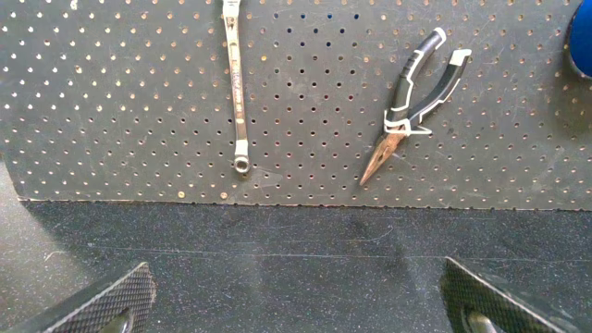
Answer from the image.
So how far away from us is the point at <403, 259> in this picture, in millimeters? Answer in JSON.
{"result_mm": 297}
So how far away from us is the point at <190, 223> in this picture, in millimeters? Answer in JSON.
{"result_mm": 344}
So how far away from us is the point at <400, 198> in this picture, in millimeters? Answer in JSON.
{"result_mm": 361}
